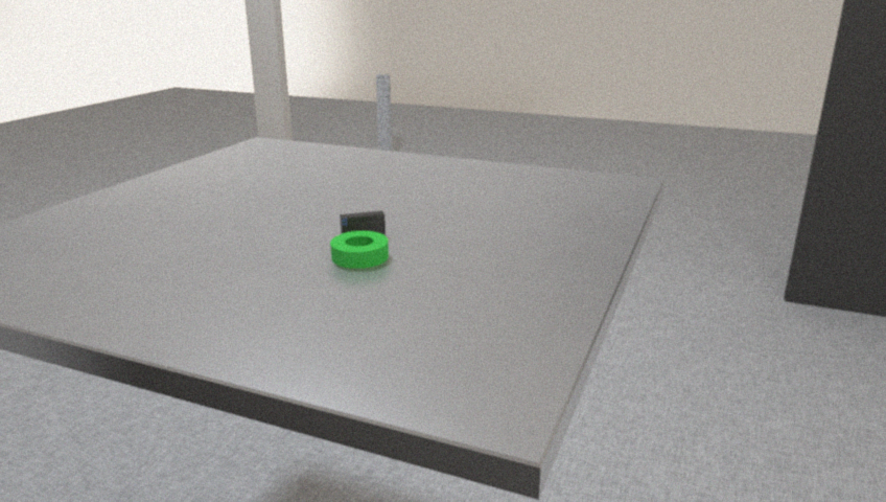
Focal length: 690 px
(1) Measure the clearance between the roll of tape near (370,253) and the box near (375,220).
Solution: approximately 20 mm
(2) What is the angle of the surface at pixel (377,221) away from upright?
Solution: approximately 0°
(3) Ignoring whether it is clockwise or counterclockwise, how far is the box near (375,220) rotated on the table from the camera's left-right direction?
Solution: approximately 17°
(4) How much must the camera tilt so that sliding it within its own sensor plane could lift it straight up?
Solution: approximately 22°
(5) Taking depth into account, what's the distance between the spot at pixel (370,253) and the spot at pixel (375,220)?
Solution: approximately 87 mm
